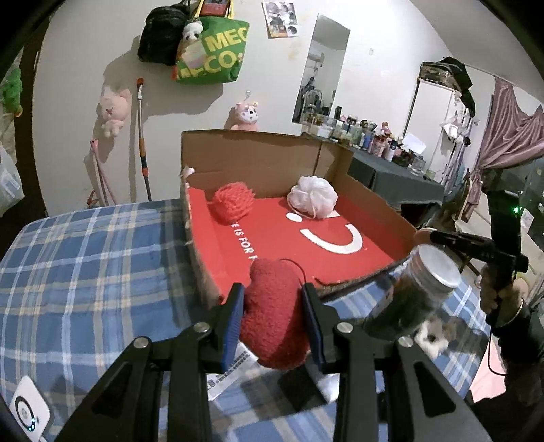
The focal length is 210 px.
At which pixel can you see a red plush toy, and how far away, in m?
[273,312], 0.103 m

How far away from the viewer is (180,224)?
1.032 ft

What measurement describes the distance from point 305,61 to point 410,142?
1159 mm

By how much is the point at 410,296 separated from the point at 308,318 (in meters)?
0.128

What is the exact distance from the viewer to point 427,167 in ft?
4.888

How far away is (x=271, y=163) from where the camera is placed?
1.292 feet

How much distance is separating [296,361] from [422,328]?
0.217 m

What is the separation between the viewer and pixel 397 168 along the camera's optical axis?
114.9 centimetres

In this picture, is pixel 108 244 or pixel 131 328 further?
pixel 108 244

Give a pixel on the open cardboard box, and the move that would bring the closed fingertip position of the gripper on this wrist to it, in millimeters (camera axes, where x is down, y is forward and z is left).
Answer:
[258, 163], offset (-174, 250, 26)

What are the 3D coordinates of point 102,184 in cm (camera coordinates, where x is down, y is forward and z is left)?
(-30.3, 89.6, 99.5)

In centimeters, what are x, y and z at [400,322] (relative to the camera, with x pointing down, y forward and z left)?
(8.6, 16.6, -12.7)

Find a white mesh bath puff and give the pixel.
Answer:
(312, 196)

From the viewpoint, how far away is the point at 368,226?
1.321 ft

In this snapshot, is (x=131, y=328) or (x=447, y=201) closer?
(x=131, y=328)

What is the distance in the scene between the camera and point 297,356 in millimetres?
94

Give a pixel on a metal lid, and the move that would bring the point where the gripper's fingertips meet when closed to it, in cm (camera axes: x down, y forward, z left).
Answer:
(440, 267), offset (-0.7, 1.2, -15.2)

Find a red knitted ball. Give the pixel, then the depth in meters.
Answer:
(233, 201), 0.323 meters

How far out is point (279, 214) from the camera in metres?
0.394

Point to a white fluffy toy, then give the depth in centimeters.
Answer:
(431, 336), 19.3 centimeters

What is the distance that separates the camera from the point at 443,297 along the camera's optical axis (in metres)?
0.134

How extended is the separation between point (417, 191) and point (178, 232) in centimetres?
141.6

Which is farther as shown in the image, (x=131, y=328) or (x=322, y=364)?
(x=131, y=328)
